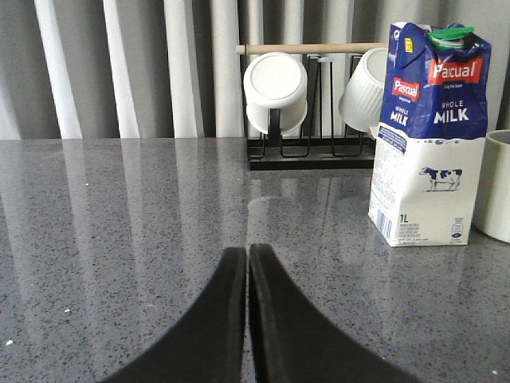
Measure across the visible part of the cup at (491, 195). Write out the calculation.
Actual size ≈ 10.6 cm
Edges: (491, 132), (491, 236)
Size in pixels = 236 - 132 = 104 px
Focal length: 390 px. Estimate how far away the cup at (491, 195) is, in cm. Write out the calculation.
Depth = focal length * actual size / size in pixels = 390 * 10.6 / 104 = 39.8 cm
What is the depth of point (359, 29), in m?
0.732
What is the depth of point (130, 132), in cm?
77.7
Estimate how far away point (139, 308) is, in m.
0.298
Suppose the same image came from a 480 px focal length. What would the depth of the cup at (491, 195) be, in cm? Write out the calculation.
Depth = focal length * actual size / size in pixels = 480 * 10.6 / 104 = 48.9 cm
